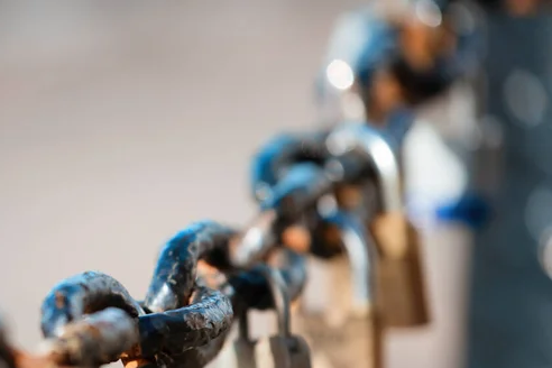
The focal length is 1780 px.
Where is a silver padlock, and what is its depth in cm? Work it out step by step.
Pixel: (388, 228)
Opposite edges: (361, 125), (415, 324)
Span in the image = sqrt((415 - 361)^2 + (324 - 125)^2) = 206 px
Actual span: about 8.0 cm
Depth = focal length * actual span / span in the image = 1780 * 8.0 / 206 = 69.1 cm
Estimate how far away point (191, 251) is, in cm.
47.2
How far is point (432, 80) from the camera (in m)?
0.771
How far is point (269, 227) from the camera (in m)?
0.547
